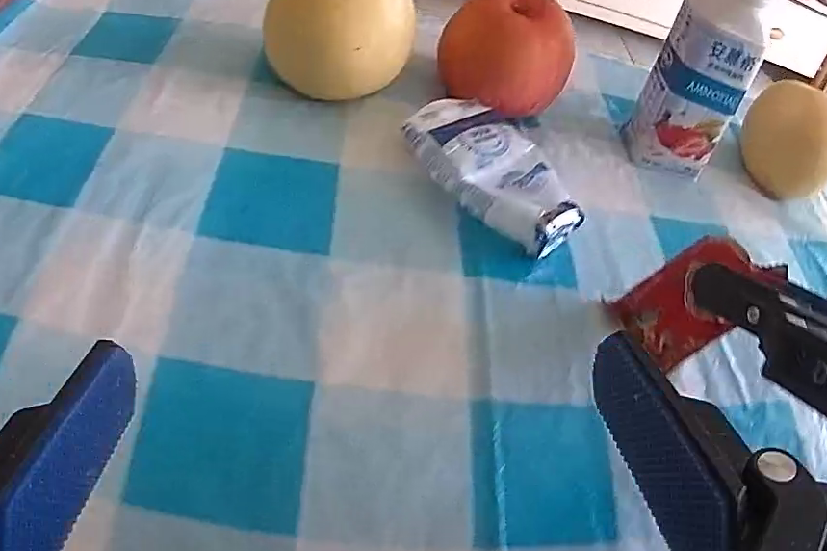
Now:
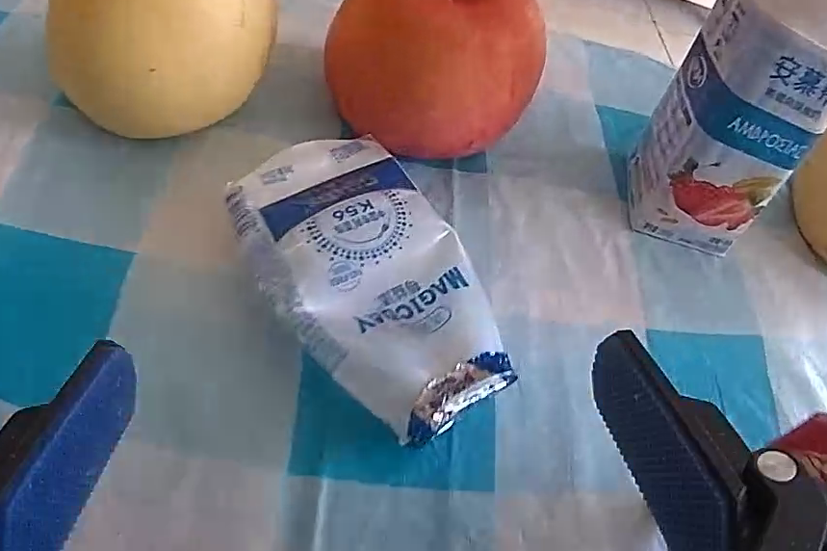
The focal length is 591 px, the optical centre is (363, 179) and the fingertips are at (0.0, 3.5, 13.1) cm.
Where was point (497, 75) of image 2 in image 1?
[547, 64]
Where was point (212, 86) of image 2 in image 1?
[385, 64]
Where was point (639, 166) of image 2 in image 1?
[634, 126]
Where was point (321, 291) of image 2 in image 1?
[473, 170]
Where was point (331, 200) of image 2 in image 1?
[467, 127]
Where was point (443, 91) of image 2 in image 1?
[513, 74]
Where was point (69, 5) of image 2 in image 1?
[295, 6]
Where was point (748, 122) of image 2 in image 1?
[699, 84]
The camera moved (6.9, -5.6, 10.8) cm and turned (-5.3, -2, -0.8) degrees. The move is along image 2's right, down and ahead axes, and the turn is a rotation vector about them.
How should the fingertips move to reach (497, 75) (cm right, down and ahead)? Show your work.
Same point in image 1: (547, 64)
Lens distortion: too large to triangulate
Depth ~ 18.1 cm
Right of the camera = (x - centre x) * depth / focal length = (497 - 363) * 18.1 / 591 = 4.1 cm
Down from the camera = (y - centre y) * depth / focal length = (75 - 179) * 18.1 / 591 = -3.2 cm
From the fingertips = (right, down, depth) - fingertips = (4.1, -3.2, 18.1) - (0.0, 3.5, 13.1) = (4.1, -6.7, 5.0) cm
If I closed now, would that point be between the fingertips? no
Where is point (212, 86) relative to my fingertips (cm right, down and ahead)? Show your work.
Same point in image 1: (385, 64)
Lens distortion: small
With the camera's turn undone = (385, 64) rotated by (5.3, 2, 0.8) degrees = (408, 6)
Shift in x = 408 - 212 = 196 px
Pixels from centre = 408 - 363 = 45 px
Depth = (focal length * move right - pixels from centre * move ahead) / shift = (591 * 6.9 - 45 * 10.8) / 196 = (4077.9 - 486) / 196 = 3591.9 / 196 = 18.3 cm
Right of the camera ~ -4.8 cm
Down from the camera ~ -3.0 cm
From the fingertips = (right, down, depth) - fingertips = (-4.8, -3.0, 18.3) - (0.0, 3.5, 13.1) = (-4.8, -6.5, 5.2) cm
If I closed now, would that point be between the fingertips? no
